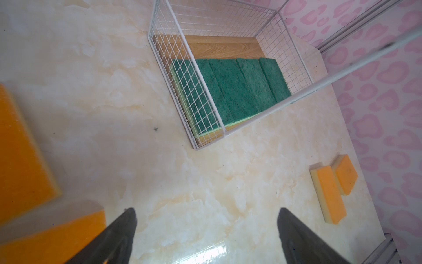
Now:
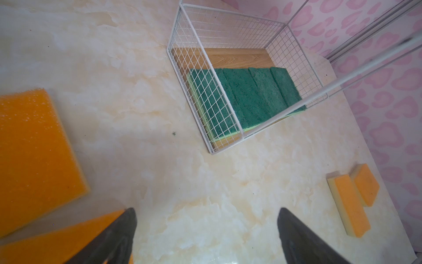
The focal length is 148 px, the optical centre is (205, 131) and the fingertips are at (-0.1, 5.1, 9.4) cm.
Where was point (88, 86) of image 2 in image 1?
[56, 77]
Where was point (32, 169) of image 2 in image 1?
out of view
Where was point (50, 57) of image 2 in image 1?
[7, 43]
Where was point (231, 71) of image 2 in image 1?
[218, 62]
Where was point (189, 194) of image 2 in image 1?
[171, 192]
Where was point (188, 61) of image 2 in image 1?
[170, 50]
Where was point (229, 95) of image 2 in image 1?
[214, 88]
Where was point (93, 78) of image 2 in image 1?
[61, 68]
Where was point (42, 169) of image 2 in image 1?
[1, 173]
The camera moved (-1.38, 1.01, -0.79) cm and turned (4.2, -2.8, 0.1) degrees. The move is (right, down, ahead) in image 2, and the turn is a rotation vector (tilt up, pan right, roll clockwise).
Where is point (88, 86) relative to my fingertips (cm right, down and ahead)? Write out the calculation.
Match in image 1: (56, 77)
Lens distortion: small
Without the rotation = (56, 77) rotated by (-4.2, 2.8, -0.1) degrees = (73, 91)
Parallax in x = 73 - 88 = -15 px
Pixels from centre = 73 - 205 = -132 px
Depth = (focal length * move right - pixels from centre * move ahead) / parallax = (148 * (-1.38) - (-132) * (-0.79)) / (-15) = (-204.24 - 104.28) / (-15) = -308.52 / (-15) = 20.6 cm
Right of the camera ≈ -16.3 cm
Down from the camera ≈ -5.9 cm
From the fingertips = (right, down, depth) - fingertips = (-16.3, -5.9, 20.6) - (-0.1, 5.1, 9.4) = (-16.2, -11.0, 11.2) cm
Between the fingers? no
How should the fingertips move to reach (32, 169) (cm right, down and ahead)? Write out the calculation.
Match in image 1: out of view, so can't triangulate
Estimated depth ≈ 13.7 cm
Right of the camera ≈ -16.1 cm
Down from the camera ≈ 3.3 cm
From the fingertips = (right, down, depth) - fingertips = (-16.1, 3.3, 13.7) - (-0.1, 5.1, 9.4) = (-16.0, -1.8, 4.3) cm
Between the fingers? no
